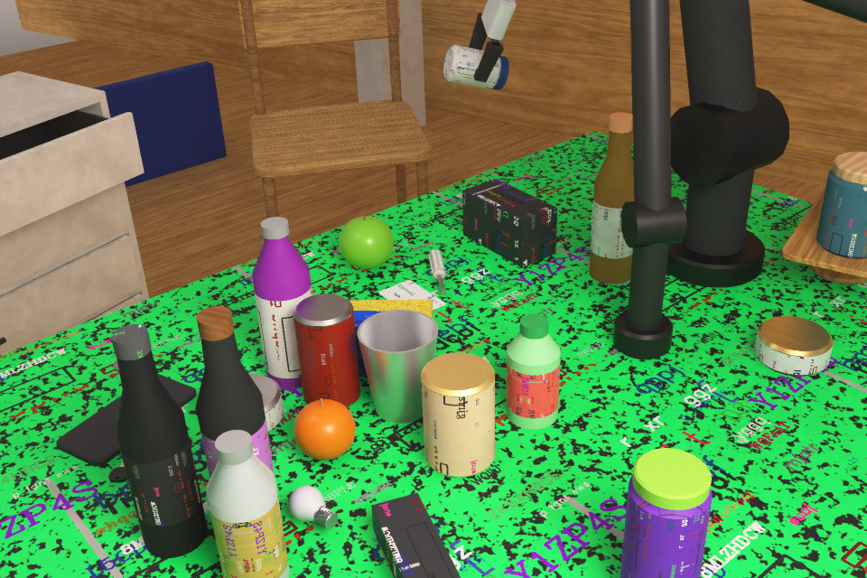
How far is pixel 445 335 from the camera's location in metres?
1.195

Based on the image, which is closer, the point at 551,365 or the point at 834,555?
the point at 834,555

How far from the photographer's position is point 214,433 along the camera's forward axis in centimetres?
84.1

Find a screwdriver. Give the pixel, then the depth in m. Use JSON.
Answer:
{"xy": [437, 268], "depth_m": 1.311}

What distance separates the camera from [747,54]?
1.175 m

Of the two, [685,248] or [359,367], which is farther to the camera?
[685,248]

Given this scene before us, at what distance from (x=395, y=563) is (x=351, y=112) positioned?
189.4 centimetres

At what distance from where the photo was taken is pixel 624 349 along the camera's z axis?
1.136 meters

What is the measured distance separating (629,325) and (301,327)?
400 millimetres

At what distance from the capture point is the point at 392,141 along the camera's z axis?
2368 millimetres

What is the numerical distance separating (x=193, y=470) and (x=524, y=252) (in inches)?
24.54

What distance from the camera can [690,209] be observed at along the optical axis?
1.278 m

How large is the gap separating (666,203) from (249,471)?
1.818 ft

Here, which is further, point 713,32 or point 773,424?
point 713,32

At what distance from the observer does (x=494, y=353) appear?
3.794ft

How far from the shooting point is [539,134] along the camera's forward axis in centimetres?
364.5

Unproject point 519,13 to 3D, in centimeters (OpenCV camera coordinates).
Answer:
(32.2, -103.1, 350.8)

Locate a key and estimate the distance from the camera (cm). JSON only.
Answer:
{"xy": [118, 474], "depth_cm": 97.9}

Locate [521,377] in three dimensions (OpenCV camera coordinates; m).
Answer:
(0.093, 0.093, 0.996)
